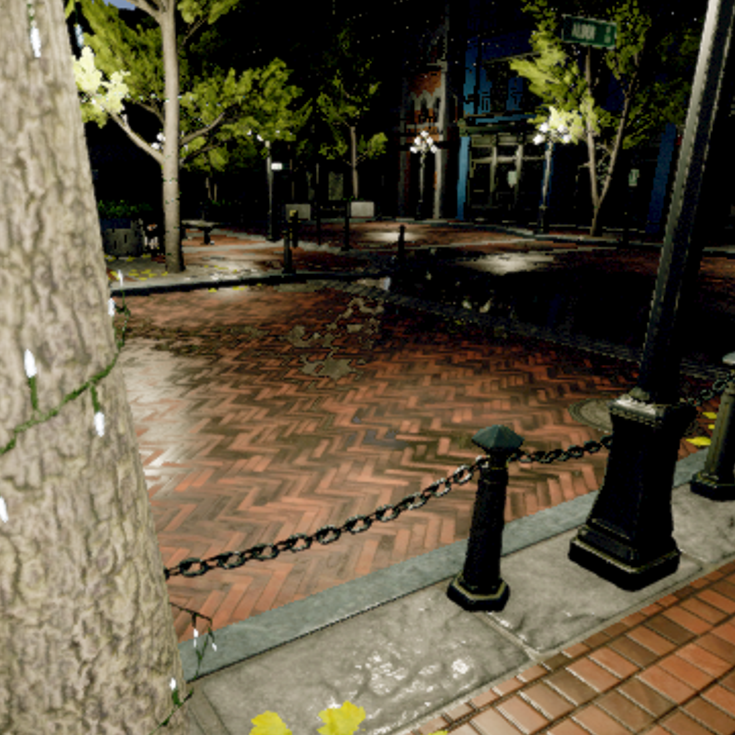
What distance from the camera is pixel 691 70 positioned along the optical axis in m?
21.1

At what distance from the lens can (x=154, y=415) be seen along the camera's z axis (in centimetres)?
573

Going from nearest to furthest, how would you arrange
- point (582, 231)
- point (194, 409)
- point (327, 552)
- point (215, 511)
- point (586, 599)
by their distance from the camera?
1. point (586, 599)
2. point (327, 552)
3. point (215, 511)
4. point (194, 409)
5. point (582, 231)

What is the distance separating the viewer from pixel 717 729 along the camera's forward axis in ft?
7.27

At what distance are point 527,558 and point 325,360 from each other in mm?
4679

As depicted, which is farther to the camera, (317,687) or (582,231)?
(582,231)

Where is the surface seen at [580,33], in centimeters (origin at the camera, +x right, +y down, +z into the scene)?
(448, -690, 1528)

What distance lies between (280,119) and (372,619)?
12.4m

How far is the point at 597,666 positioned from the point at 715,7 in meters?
2.49

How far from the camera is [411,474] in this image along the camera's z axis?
4.58m

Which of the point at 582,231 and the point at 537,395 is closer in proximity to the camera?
the point at 537,395

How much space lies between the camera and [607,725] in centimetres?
222

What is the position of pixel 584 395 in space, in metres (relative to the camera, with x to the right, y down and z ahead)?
(2.09, 0.32, 6.44)

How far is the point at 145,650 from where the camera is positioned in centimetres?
89

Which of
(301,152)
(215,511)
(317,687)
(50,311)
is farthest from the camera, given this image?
(301,152)

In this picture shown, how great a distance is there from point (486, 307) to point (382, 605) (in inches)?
335

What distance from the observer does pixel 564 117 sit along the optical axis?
73.7 feet

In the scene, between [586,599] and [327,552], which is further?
[327,552]

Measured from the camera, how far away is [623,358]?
25.6ft

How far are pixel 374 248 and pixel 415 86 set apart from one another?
17.3 m

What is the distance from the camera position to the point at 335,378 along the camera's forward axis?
6.91 metres

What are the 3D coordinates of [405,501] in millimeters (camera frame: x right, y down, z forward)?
(142, 531, 2485)

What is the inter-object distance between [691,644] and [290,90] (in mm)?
12617
